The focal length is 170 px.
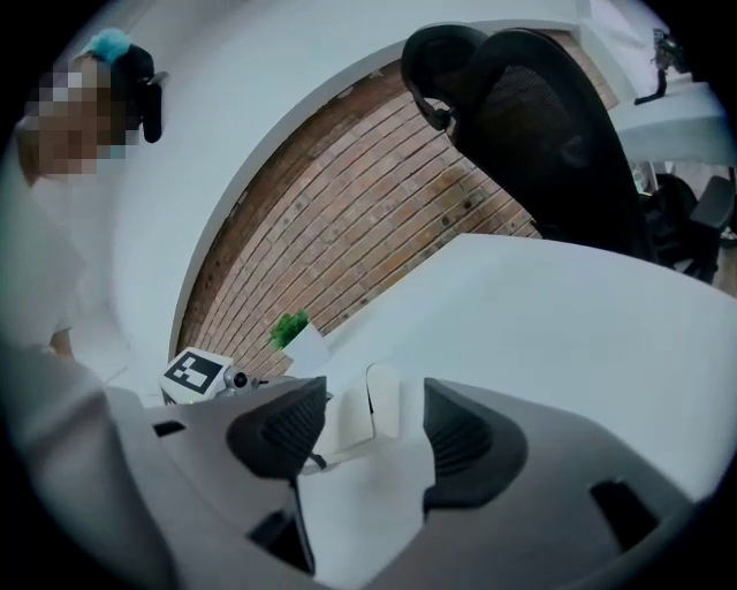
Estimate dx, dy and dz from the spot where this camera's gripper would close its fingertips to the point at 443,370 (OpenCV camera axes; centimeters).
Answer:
(8.7, 3.1, 6.2)

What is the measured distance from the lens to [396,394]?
18.5cm

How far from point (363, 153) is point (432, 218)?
360 millimetres

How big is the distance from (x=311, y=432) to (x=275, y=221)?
79.4 cm

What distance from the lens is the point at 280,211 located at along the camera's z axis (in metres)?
0.648

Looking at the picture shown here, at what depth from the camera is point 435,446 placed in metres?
0.074

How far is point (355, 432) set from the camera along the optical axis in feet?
0.528

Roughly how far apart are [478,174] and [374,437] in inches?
32.48

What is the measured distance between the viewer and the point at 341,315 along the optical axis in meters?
0.770

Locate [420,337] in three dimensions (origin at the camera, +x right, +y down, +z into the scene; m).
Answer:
(0.076, 0.066, 0.247)

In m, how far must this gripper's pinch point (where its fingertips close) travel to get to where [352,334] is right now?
0.354

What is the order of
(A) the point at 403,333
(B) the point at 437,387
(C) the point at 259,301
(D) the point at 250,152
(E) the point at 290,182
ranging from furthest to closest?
(C) the point at 259,301 → (E) the point at 290,182 → (D) the point at 250,152 → (A) the point at 403,333 → (B) the point at 437,387

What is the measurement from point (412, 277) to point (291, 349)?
37.4 cm

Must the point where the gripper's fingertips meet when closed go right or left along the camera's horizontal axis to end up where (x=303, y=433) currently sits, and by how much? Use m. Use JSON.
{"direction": "left", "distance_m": 0.026}

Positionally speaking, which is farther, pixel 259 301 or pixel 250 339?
pixel 250 339

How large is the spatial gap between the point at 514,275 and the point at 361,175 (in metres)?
0.613

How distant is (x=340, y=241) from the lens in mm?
667

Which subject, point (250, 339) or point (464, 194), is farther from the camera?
point (250, 339)

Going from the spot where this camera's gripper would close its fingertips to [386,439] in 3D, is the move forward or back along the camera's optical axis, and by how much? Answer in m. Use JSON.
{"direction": "forward", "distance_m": 0.030}

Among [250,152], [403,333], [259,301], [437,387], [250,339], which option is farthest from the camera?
[250,339]

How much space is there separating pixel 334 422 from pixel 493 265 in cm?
33.1

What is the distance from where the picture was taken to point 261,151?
0.481 meters

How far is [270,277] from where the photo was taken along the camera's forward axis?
0.750 m

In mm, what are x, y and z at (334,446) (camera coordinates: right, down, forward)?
(-40, 175, 157)

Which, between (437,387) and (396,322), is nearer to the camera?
(437,387)

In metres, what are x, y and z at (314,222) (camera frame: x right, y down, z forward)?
(-0.220, -0.280, 0.653)

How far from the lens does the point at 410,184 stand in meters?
0.574
